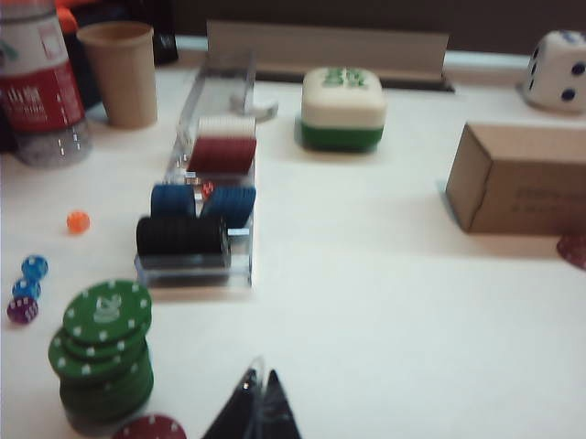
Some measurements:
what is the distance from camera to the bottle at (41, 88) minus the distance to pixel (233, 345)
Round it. Approximately 0.10 meters.
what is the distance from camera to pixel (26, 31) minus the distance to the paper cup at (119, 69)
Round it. Approximately -0.10 meters.
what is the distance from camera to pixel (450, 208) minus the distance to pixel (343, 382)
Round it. Approximately 0.14 meters.
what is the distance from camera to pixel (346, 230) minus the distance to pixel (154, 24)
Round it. Approximately -0.28 meters.
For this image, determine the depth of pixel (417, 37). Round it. Approximately 0.63 meters.
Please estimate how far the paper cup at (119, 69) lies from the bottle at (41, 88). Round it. Approximately 0.09 meters.
